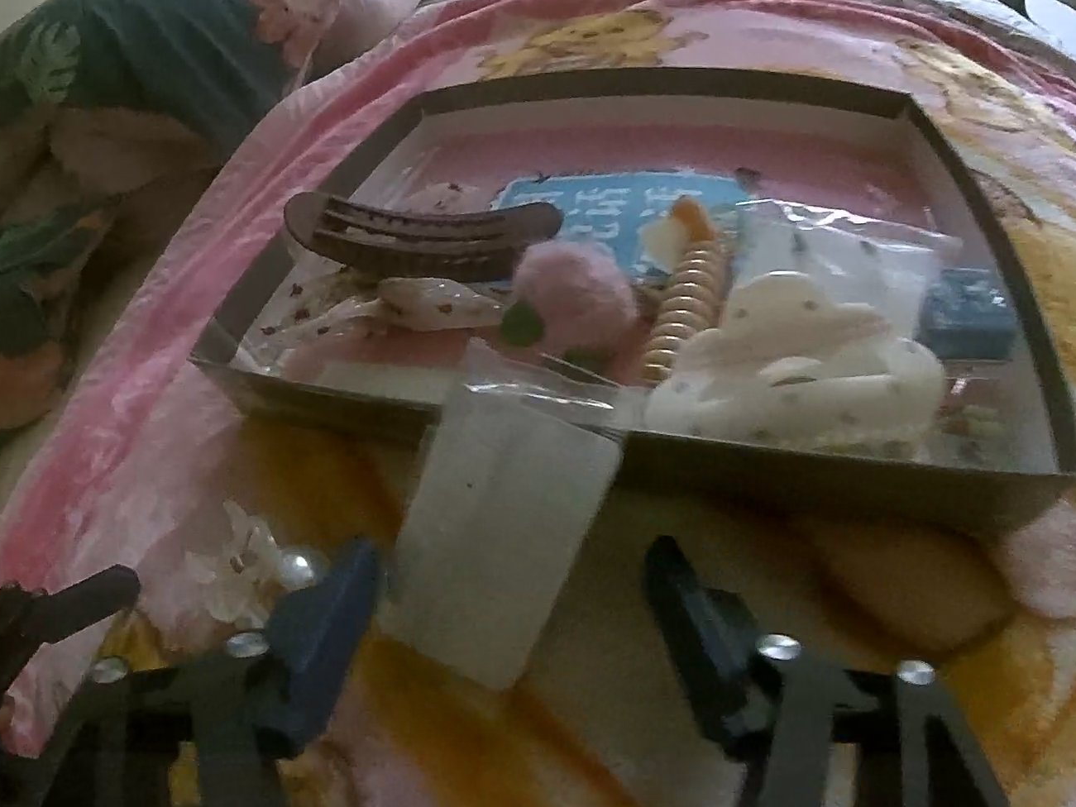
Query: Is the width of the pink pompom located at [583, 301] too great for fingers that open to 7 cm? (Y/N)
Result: N
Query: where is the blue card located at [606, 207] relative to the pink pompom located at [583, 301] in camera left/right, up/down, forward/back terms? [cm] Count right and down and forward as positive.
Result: [+2.0, -5.7, +5.9]
